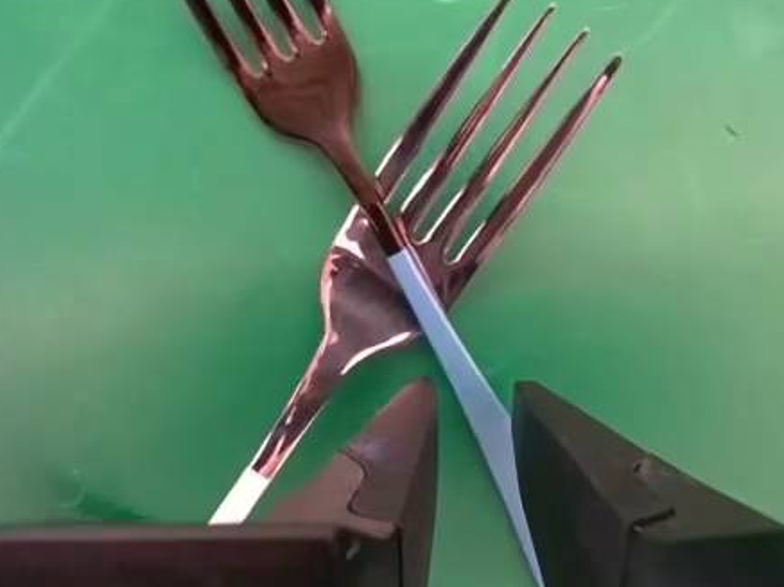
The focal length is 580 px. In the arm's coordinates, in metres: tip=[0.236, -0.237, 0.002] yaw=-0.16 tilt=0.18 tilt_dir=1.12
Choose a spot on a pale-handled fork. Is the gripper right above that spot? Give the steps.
Pale-handled fork: at (461, 386)
Going straight down, the gripper lands at: (471, 390)
Error right in the image: about -0.002 m
Error up in the image: about 0.001 m
Image right, in the arm's axes = (cos(yaw), sin(yaw)) = (cos(-0.16), sin(-0.16)) = (0.987, -0.159)
Image up, in the arm's axes = (-sin(yaw), cos(yaw)) = (0.159, 0.987)
Move = error right * image right + error up * image up = -0.002 * (0.987, -0.159) + 0.001 * (0.159, 0.987) = (-0.002, 0.001) m
Goal = tip + move = (0.236, -0.237) + (-0.002, 0.001) = (0.234, -0.236) m
Length of the move = sqrt((-0.002)^2 + 0.001^2) = 0.002 m
Lined up (within 0.02 m)? 0.002 < 0.02, so yes
